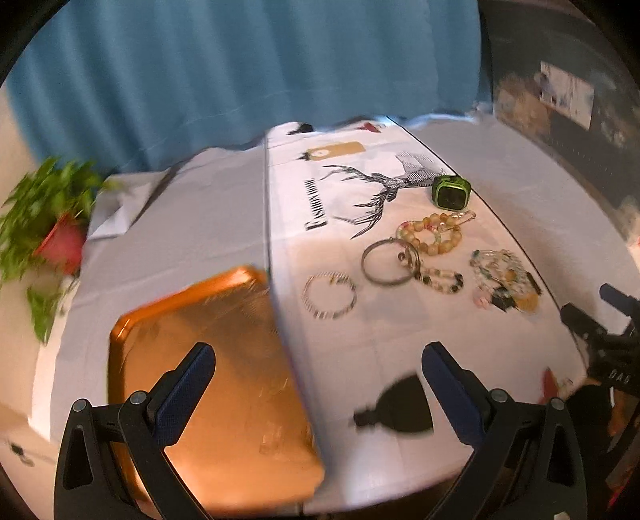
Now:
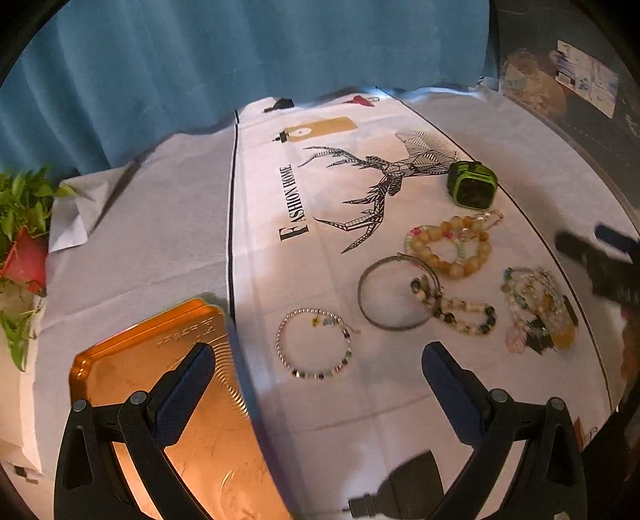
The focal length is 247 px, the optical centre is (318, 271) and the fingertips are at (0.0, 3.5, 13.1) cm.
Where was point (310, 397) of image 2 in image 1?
[326, 329]
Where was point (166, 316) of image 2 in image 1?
[213, 281]
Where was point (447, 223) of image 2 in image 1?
[427, 218]
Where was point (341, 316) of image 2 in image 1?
[349, 277]
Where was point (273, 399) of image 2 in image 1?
[299, 332]
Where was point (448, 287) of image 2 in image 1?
[426, 260]
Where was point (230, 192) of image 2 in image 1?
[264, 196]
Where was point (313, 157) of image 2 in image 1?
[331, 173]
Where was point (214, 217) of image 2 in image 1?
[251, 214]
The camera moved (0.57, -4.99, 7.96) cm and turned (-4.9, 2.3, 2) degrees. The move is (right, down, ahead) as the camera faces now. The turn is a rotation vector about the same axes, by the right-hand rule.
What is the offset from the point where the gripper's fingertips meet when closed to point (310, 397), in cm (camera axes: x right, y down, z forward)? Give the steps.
In image 1: (326, 329)
Lens distortion: too large to triangulate
Depth by eye ≈ 15.2 cm
Right of the camera ≈ -0.5 cm
Down from the camera ≈ 8.5 cm
Offset = (right, down, depth) − fingertips = (-0.5, 8.5, 15.2) − (0.0, 3.5, 13.1) = (-0.5, 5.0, 2.1) cm
Between the fingers? no
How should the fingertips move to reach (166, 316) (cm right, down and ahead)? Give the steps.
In image 1: (213, 281)
Lens distortion: too large to triangulate
Depth by eye ≈ 19.3 cm
Right of the camera ≈ -13.9 cm
Down from the camera ≈ 4.1 cm
Offset = (right, down, depth) − fingertips = (-13.9, 4.1, 19.3) − (0.0, 3.5, 13.1) = (-13.9, 0.6, 6.2) cm
Between the fingers? no
